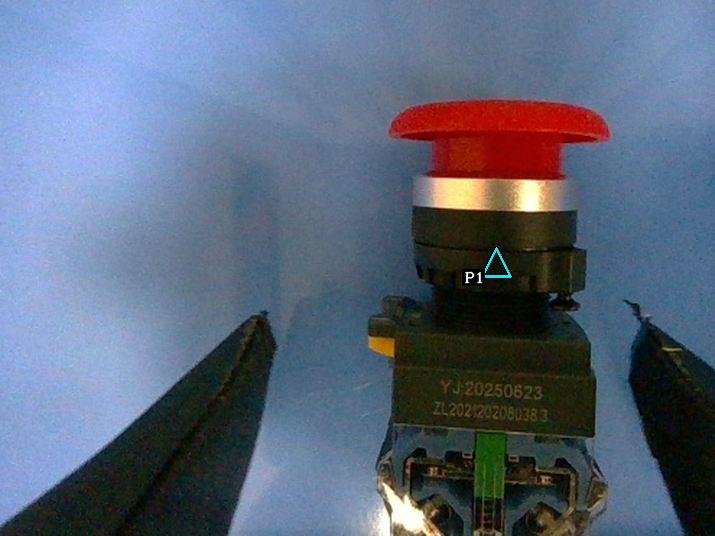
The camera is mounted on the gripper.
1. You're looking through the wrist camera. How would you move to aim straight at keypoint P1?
right: 8 millimeters / up: 15 millimeters
